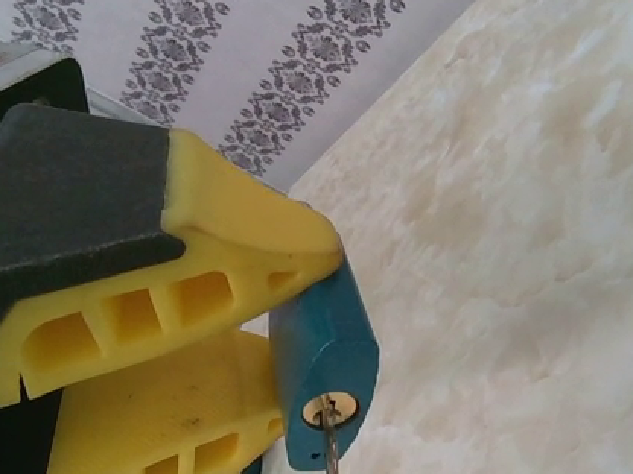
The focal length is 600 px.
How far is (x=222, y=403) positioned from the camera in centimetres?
12.9

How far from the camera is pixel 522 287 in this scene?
272mm

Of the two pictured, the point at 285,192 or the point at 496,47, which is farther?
the point at 285,192

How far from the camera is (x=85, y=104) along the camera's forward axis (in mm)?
186

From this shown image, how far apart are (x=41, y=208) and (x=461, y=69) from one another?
1.377 ft

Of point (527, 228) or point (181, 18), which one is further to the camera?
point (181, 18)

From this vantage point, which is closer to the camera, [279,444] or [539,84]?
[539,84]

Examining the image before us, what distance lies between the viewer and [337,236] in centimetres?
11.9

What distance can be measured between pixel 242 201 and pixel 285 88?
1.965 feet

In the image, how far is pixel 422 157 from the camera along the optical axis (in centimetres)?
45.4

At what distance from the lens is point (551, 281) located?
0.840 feet

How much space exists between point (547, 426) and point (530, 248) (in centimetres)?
9.2

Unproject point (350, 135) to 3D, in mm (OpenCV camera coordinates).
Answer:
(38, -108, 659)

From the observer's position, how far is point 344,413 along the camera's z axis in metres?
0.112

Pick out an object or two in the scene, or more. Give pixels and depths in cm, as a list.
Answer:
- thin key (332, 453): 10.7 cm
- keyhole (330, 407): 10.9 cm
- teal padlock (323, 350): 10.1 cm

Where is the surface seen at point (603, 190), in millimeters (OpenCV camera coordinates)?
(123, -20, 255)

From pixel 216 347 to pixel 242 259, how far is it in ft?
0.153

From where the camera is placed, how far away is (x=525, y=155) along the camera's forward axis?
32.5 centimetres
